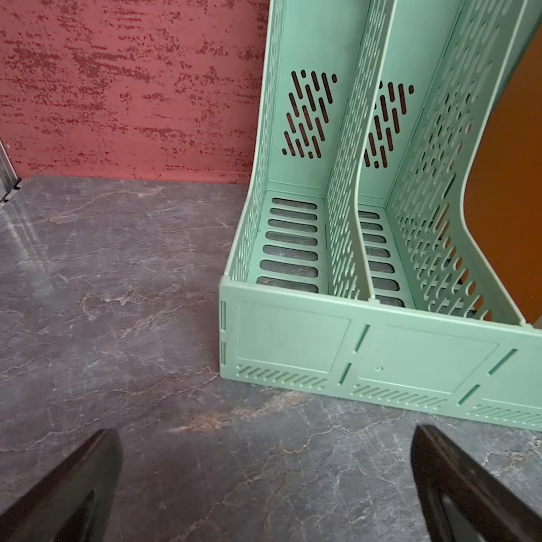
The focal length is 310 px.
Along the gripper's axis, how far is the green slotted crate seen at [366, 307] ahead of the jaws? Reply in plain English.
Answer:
For the fingertips to be even with the green slotted crate seen at [366, 307], the arm must advance 70 millimetres.
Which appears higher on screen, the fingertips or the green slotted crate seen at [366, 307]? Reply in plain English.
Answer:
In the camera image, the green slotted crate seen at [366, 307] appears higher than the fingertips.
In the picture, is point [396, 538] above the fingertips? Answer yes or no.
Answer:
No.
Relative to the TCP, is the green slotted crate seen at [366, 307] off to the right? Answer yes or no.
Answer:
yes
